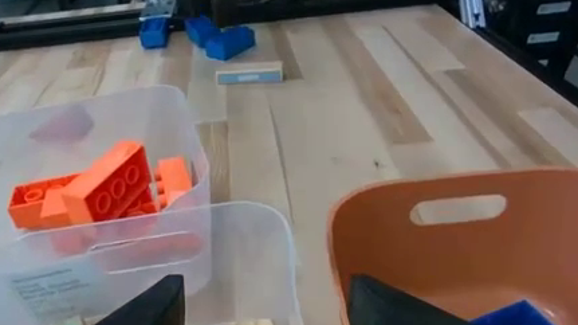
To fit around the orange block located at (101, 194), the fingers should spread 3.5 centimeters.
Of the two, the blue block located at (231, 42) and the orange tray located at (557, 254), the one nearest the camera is the orange tray.
